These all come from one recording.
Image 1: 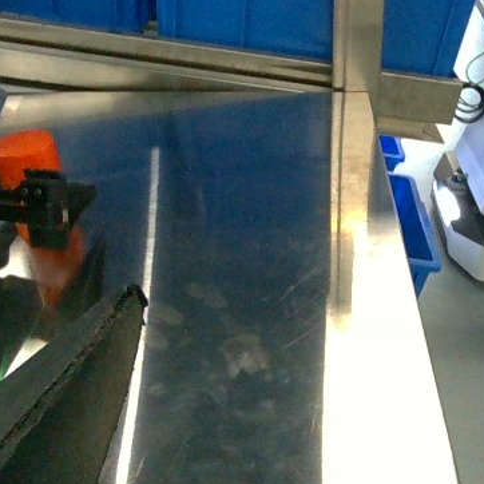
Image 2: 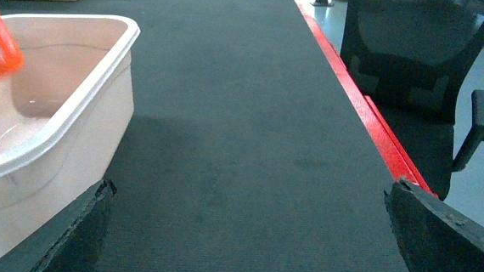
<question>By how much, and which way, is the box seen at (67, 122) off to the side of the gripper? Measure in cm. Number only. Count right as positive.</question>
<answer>-12.6</answer>
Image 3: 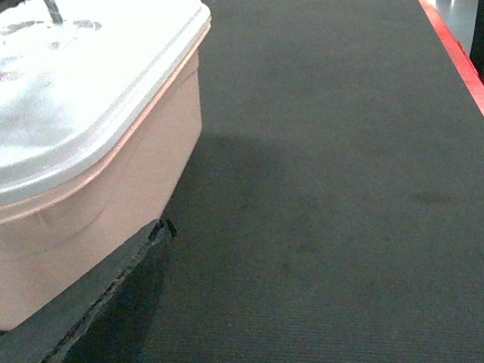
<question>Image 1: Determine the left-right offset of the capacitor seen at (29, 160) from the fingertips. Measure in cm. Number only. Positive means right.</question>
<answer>-23.0</answer>
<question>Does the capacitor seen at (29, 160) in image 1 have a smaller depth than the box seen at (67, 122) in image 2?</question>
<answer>nope</answer>
